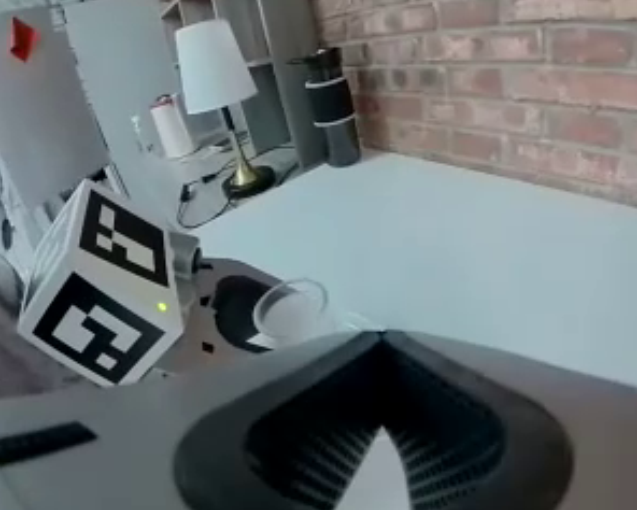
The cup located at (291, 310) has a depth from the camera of 25.0 cm.
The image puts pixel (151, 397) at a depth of 7.2 cm.
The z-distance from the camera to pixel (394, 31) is 49.9 cm.
